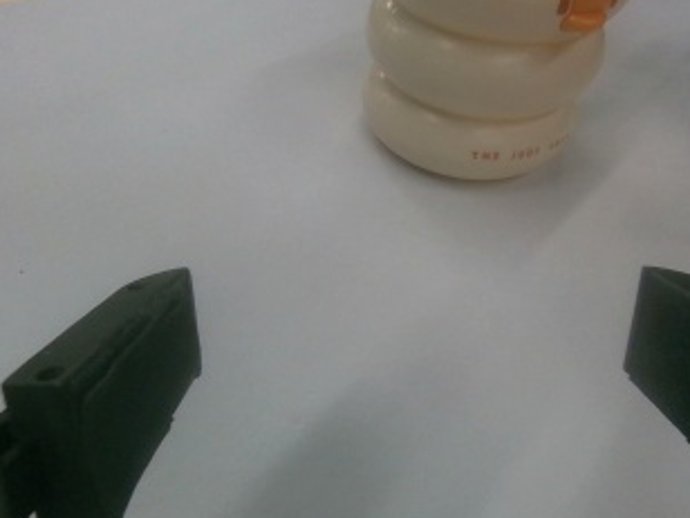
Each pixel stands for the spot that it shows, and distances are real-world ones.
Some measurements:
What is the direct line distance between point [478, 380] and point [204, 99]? 7.8 inches.
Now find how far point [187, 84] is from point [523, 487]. 9.7 inches.
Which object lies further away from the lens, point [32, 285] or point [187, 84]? Point [187, 84].
